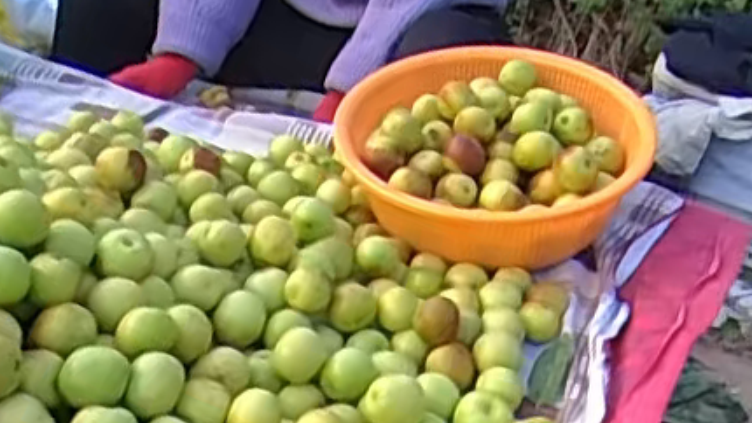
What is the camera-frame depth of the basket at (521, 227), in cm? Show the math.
Edge pixels: (333, 147), (656, 147)
Physical size across the view: about 27.6 cm
Apparent size = 656 - 333 = 323 px
Focal length: about 990 px
Depth = focal length * physical size / apparent size = 990 * 27.6 / 323 = 84.6 cm
